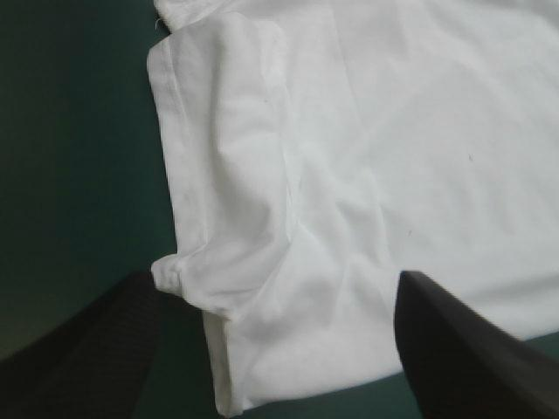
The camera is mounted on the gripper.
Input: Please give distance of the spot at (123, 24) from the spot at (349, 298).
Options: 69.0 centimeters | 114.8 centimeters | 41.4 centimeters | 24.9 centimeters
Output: 24.9 centimeters
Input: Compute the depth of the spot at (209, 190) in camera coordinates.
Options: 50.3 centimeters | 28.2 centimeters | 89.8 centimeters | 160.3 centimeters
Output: 28.2 centimeters
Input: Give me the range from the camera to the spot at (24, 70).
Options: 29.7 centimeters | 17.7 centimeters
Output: 29.7 centimeters
